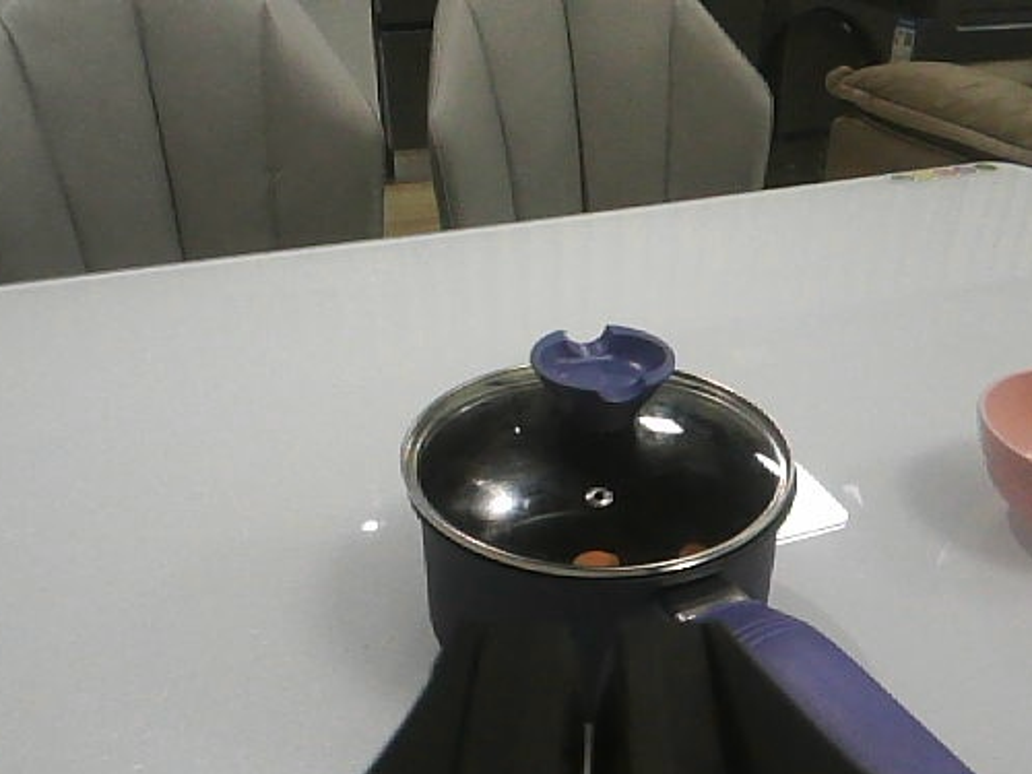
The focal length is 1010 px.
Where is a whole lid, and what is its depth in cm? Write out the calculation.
Location: (593, 463)
Edge pixels: (406, 475), (779, 432)
Apparent span = sqrt((779 - 406)^2 + (475 - 432)^2) = 375 px
Real span ≈ 16.8 cm
Depth = focal length * real span / apparent span = 1010 * 16.8 / 375 = 45.2 cm
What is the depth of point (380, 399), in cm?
66.7
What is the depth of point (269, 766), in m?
0.41
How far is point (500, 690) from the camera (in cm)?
9.7
